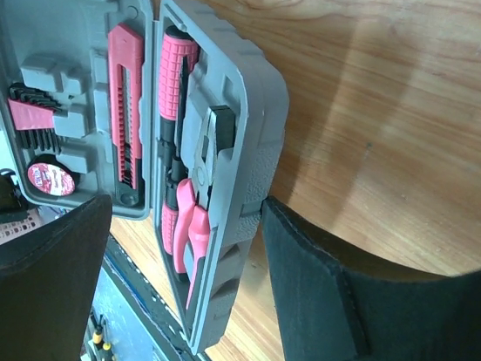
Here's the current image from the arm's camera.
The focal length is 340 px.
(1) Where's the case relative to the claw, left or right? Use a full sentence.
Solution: With the gripper as reference, the case sits to the left.
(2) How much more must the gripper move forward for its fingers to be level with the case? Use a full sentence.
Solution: Measured along the approach axis, the fingertips are short of the case by 11.1 cm.
